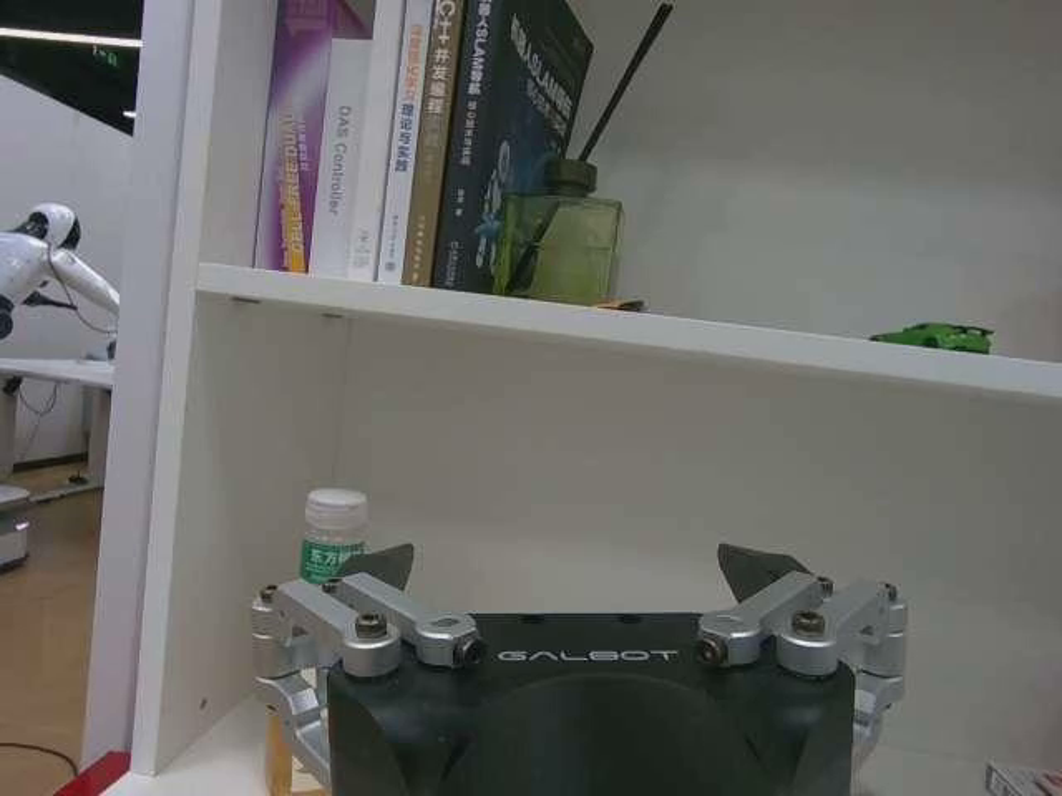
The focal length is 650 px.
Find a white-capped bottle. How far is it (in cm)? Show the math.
Position in the image: (337, 513)
Opposite edges: (306, 533), (364, 539)
Apparent size = sqrt((364 - 306)^2 + (539 - 533)^2) = 58 px
Actual size ≈ 3.8 cm
Depth = focal length * actual size / apparent size = 650 * 3.8 / 58 = 42.6 cm
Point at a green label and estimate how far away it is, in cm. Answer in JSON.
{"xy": [322, 559], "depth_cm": 42.8}
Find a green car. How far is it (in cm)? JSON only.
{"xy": [931, 335], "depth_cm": 41.9}
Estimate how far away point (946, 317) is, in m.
0.570
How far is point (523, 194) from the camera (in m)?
0.496
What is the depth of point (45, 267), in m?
2.483
